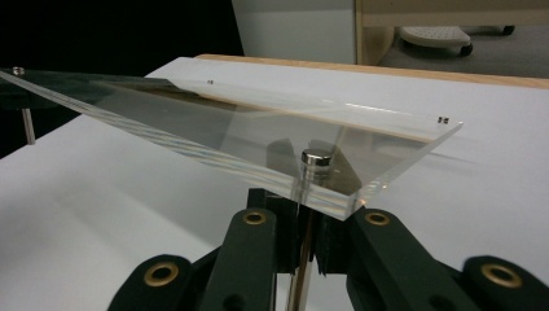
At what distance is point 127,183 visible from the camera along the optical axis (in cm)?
33.0

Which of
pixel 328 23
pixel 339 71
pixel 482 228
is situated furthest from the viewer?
pixel 328 23

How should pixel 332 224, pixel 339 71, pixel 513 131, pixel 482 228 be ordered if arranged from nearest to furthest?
pixel 332 224
pixel 482 228
pixel 513 131
pixel 339 71

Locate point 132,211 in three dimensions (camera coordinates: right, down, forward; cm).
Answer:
(-14.7, 5.8, 29.2)

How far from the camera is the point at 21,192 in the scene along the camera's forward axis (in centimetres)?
35.9

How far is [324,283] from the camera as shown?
0.658ft

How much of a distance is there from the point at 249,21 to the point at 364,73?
1.295 meters

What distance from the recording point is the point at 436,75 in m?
0.386

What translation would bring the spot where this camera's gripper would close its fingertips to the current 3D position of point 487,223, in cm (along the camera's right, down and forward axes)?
(15.2, 4.2, 9.8)

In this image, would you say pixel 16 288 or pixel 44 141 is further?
pixel 44 141

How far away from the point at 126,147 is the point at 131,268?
0.676 ft

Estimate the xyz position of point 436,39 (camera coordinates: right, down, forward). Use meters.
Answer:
(0.936, -0.668, 1.595)

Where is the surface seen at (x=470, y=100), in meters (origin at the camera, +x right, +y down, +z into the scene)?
(0.228, -0.065, 0.322)

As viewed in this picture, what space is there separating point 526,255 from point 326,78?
316mm

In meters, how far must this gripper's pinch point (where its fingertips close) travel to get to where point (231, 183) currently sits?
0.193

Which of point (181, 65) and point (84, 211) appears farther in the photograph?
point (181, 65)

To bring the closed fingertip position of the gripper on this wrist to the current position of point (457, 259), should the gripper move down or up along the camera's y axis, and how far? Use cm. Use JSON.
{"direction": "down", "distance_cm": 6.4}

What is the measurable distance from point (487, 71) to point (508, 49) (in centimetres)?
29.0

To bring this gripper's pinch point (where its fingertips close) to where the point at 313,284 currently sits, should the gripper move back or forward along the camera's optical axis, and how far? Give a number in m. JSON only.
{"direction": "forward", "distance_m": 0.088}

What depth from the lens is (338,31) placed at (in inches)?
56.46

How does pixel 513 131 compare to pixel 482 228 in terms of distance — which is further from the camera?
pixel 513 131

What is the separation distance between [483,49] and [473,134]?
1.808 m

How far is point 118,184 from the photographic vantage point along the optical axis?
1.090ft

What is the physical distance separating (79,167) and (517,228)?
1.552 feet

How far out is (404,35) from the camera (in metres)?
1.729

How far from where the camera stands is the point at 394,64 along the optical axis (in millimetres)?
1712

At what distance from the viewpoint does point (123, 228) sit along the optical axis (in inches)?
10.92
